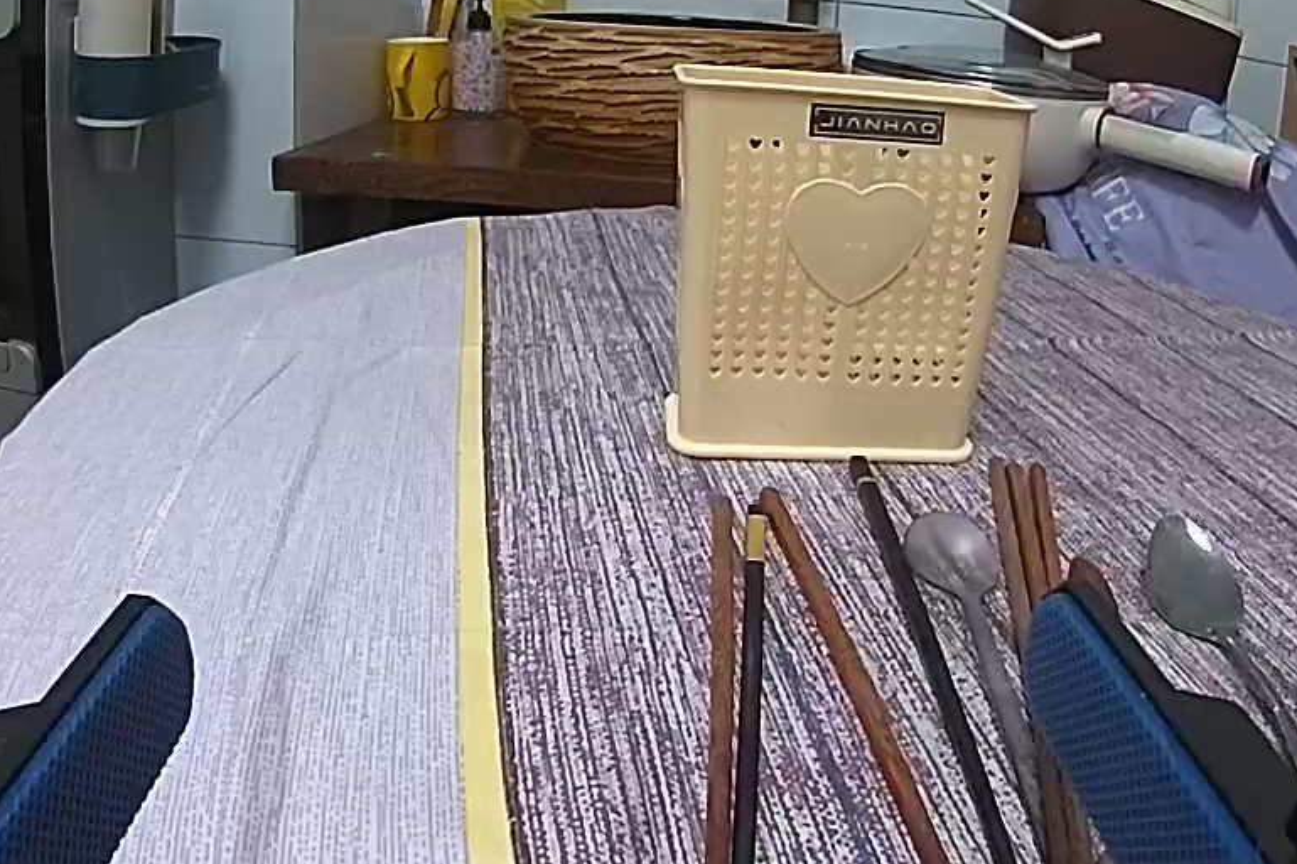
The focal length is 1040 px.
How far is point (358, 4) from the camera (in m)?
1.230
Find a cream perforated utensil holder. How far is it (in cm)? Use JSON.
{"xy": [844, 210], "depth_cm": 39.1}
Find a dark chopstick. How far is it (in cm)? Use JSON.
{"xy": [871, 500], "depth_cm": 38.5}
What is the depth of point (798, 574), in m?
0.334
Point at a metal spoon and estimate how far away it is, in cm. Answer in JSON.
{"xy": [1189, 576], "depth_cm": 30.7}
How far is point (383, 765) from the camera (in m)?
0.241
